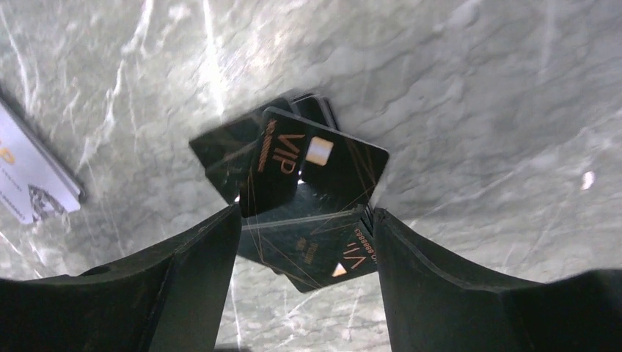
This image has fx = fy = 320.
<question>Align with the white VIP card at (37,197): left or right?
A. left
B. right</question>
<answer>A</answer>
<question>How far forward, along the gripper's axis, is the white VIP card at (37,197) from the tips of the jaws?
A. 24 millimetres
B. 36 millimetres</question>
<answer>A</answer>
